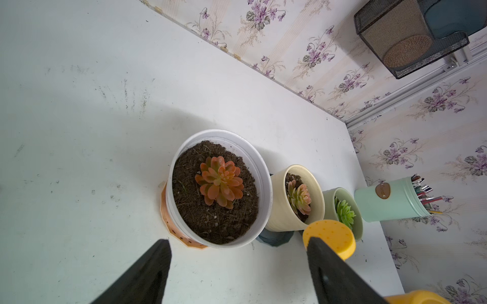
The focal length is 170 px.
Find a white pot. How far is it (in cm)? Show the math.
Pixel: (284, 221)
Opposite edges: (293, 230), (300, 165)
Span in the image = √((300 − 293)² + (230 − 165)²) = 65 px
Actual span ≈ 10.9 cm
Depth = focal length × actual span / span in the image = 170 × 10.9 / 65 = 28.5 cm
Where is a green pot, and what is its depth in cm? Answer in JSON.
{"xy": [338, 192], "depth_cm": 38.0}
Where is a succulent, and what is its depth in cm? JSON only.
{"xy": [222, 187], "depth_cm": 20.4}
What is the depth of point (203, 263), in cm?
26.0
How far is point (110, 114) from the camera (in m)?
0.269
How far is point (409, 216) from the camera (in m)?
0.488
